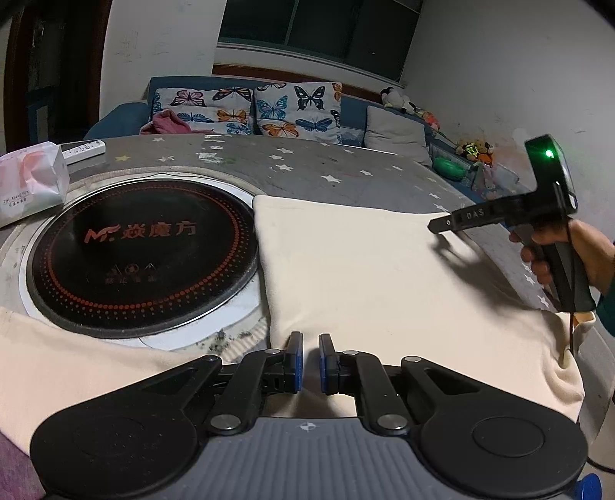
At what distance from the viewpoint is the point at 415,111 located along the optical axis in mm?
2126

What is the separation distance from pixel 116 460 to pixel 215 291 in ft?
0.536

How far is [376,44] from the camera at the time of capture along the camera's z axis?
223.8cm

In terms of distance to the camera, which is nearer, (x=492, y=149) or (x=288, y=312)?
(x=288, y=312)

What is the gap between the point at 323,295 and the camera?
20.7 centimetres

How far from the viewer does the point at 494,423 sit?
0.167 feet

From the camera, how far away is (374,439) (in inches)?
2.12

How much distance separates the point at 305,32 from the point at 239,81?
120.8cm

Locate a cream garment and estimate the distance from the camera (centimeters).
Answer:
(365,276), 23.6 centimeters

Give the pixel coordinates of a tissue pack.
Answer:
(31, 180)

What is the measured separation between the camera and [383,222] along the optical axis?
31.6 centimetres

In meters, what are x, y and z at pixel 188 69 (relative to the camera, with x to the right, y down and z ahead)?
(-0.778, -1.291, 1.382)

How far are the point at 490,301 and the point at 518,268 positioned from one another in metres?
0.164

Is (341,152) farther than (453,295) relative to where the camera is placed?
Yes

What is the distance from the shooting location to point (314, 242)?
25.6cm

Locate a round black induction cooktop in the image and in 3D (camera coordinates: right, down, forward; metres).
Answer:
(142, 257), at (-0.135, -0.010, 0.205)

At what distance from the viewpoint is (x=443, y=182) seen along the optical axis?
1.920 feet

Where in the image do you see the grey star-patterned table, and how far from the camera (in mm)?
[308,169], 421 mm

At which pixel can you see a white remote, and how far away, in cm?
(83, 149), 30.9 cm

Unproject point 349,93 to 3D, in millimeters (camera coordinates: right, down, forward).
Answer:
(337, -1488, 2062)

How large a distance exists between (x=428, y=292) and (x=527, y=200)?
13.7 centimetres

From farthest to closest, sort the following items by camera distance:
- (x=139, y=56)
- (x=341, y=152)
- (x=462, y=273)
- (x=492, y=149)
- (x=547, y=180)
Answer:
1. (x=492, y=149)
2. (x=139, y=56)
3. (x=341, y=152)
4. (x=462, y=273)
5. (x=547, y=180)
